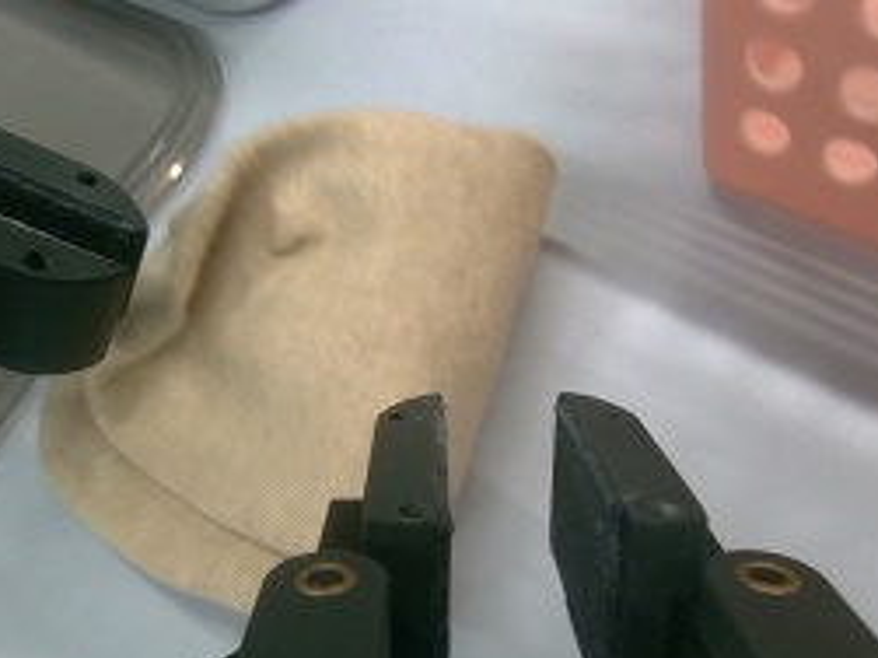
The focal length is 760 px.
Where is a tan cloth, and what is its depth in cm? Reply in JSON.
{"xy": [323, 299], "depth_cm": 13.6}
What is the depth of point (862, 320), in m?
0.14
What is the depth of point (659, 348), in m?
0.15
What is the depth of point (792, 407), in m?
0.14
